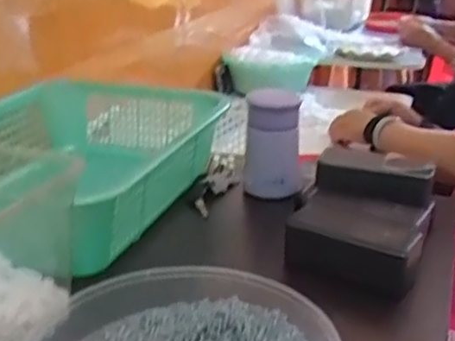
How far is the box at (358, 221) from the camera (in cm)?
65.4
